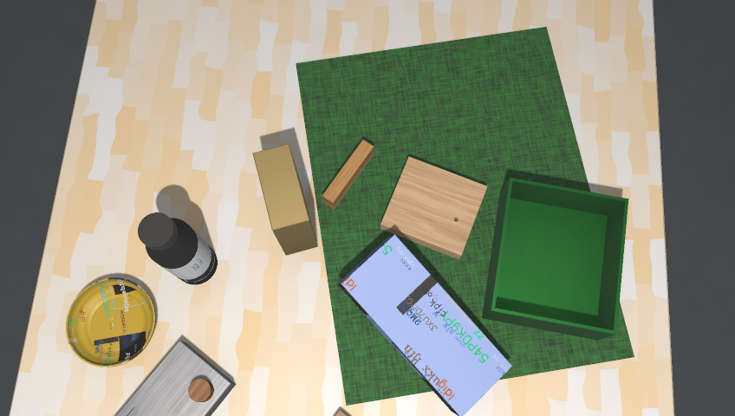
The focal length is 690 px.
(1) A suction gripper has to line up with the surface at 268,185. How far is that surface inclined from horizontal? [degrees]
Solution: Approx. 0 degrees.
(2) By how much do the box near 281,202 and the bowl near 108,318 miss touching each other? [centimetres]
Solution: Approx. 14 cm.
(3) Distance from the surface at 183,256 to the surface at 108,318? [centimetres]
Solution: Approx. 14 cm.
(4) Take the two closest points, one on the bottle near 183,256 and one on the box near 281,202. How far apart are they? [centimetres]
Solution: Approx. 7 cm.
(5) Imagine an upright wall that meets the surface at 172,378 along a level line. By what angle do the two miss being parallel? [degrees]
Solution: Approx. 90 degrees.
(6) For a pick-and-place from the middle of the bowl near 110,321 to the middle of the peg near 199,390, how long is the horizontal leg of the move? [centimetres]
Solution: Approx. 12 cm.
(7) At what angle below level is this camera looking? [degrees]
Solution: Approx. 74 degrees.
